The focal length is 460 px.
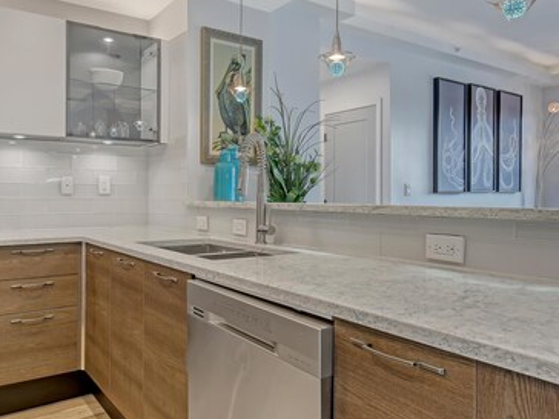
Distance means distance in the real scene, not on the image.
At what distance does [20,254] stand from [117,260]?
23.7 inches

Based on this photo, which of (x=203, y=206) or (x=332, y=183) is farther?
(x=332, y=183)

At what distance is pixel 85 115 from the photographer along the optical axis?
8.79 ft

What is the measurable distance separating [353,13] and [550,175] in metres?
4.36

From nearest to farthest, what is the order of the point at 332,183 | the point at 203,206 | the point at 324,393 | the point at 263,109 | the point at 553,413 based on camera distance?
the point at 553,413 < the point at 324,393 < the point at 203,206 < the point at 263,109 < the point at 332,183

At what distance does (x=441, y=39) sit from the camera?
15.3ft

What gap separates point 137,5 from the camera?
2935mm

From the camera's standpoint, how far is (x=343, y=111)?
16.1ft

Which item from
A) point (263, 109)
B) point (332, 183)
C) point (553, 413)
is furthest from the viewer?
point (332, 183)

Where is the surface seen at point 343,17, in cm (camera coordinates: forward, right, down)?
(361, 49, -150)

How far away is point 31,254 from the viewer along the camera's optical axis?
7.42 ft

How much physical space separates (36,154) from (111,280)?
47.9 inches

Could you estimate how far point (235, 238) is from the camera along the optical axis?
236 cm

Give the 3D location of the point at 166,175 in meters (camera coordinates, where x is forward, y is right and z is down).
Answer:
(3.02, -0.76, -0.23)

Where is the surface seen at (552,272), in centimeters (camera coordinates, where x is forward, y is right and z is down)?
(128, 70, 16)

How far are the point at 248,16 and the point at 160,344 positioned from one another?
2229mm

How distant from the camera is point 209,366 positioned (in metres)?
1.38

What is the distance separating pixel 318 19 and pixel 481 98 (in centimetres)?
283

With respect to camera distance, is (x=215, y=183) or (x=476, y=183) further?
(x=476, y=183)

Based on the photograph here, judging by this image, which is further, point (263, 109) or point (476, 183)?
point (476, 183)

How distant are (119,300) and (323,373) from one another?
1.29m

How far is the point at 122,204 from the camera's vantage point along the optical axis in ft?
10.3

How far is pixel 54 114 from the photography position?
2.55 meters
